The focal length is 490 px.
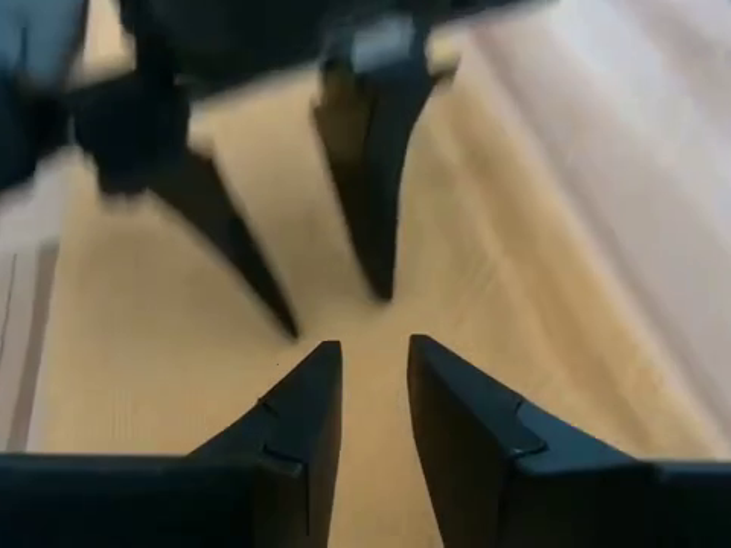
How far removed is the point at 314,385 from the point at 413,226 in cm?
14.5

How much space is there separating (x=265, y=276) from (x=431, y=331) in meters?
0.065

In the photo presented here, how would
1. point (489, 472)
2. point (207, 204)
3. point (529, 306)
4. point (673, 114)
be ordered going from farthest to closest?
point (673, 114)
point (529, 306)
point (207, 204)
point (489, 472)

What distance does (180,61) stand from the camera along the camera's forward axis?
4.75 inches

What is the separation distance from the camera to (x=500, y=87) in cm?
26.7

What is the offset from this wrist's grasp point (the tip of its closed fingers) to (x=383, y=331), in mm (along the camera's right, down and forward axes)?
(4, 1, 75)

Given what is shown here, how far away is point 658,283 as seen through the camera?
0.192m

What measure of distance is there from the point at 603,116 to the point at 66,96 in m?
0.234

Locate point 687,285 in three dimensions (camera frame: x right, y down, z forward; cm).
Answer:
(11.9, 0.4, 19.1)

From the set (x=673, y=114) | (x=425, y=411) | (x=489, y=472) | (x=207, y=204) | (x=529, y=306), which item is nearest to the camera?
(x=489, y=472)

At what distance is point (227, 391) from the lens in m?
0.171

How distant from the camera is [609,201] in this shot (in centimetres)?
21.7

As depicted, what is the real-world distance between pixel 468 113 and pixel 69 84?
0.190 m

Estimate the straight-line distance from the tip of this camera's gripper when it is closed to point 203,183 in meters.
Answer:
0.074

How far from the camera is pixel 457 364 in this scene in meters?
0.089

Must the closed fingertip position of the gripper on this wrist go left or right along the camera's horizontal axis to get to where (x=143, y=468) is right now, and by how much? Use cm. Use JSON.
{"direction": "left", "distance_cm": 1.8}

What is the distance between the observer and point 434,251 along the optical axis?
0.206 meters

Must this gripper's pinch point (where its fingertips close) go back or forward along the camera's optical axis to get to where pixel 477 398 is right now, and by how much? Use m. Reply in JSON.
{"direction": "back", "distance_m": 0.034}

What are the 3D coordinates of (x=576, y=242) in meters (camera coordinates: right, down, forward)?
(0.085, -0.013, 0.206)

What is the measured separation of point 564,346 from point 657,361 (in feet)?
0.098

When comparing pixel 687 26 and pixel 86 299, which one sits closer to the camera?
pixel 86 299

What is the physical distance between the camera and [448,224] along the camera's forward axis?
21.4 centimetres

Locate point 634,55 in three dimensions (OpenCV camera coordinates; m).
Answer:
(0.145, -0.118, 0.276)

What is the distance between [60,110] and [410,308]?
0.130m

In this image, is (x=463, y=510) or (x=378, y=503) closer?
(x=463, y=510)

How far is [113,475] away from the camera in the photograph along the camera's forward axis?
3.2cm
